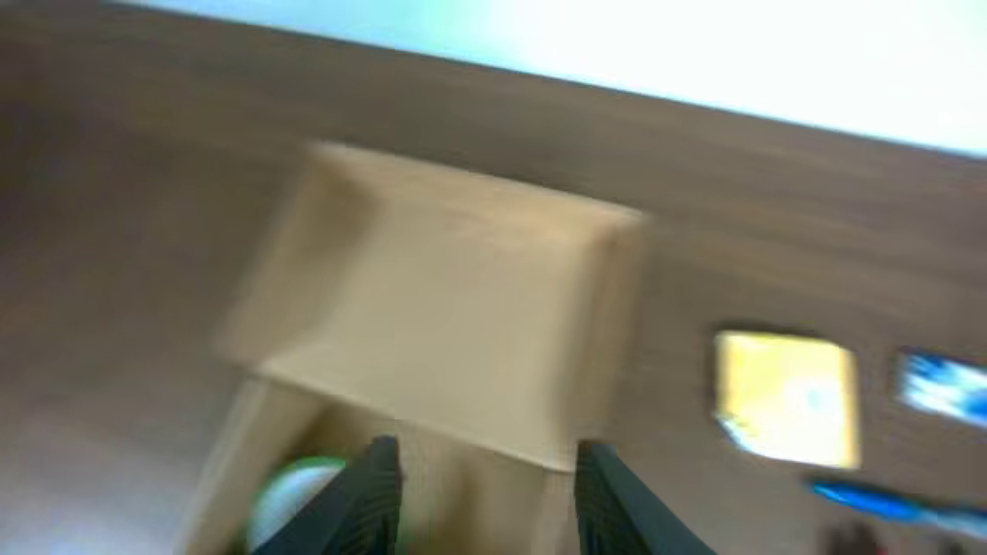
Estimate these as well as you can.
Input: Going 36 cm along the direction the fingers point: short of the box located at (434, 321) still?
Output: no
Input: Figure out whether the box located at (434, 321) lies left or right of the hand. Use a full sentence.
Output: The side of the gripper that the box located at (434, 321) is on is the left.
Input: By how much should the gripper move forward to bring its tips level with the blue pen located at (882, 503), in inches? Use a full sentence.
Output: Moving straight along its axis, the tool tip reaches the level of the blue pen located at (882, 503) after 6.2 in.
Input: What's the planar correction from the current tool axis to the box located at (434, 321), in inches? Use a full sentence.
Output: The in-plane displacement from the gripper axis to the box located at (434, 321) amounts to 1.3 in to the left and 3.0 in down.
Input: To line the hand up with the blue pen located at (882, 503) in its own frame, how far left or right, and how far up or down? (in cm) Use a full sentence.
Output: To line the gripper up with the blue pen located at (882, 503) in its own frame, it should move 25.0 cm to the right and 19.2 cm down.
